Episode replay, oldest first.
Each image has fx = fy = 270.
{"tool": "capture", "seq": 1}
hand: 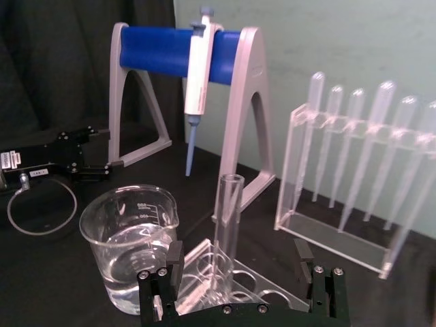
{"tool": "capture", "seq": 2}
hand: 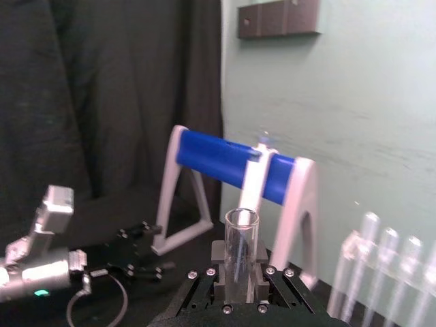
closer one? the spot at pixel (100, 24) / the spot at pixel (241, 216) The spot at pixel (241, 216).
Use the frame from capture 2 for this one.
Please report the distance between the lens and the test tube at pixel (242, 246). 13.6 cm.
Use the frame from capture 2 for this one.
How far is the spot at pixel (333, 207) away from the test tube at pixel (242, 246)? 76.7 cm.
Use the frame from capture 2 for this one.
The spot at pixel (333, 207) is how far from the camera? 81.5 cm.
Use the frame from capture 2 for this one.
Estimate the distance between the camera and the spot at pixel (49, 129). 69.7 cm.
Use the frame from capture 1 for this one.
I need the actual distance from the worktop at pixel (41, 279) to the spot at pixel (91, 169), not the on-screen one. 15.8 cm.
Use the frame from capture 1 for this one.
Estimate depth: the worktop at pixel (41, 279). 35.0 cm.
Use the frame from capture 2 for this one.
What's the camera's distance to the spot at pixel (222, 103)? 101.2 cm.
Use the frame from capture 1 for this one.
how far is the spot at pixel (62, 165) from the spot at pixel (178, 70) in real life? 22.5 cm.
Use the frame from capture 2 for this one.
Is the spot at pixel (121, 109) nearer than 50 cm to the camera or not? No.
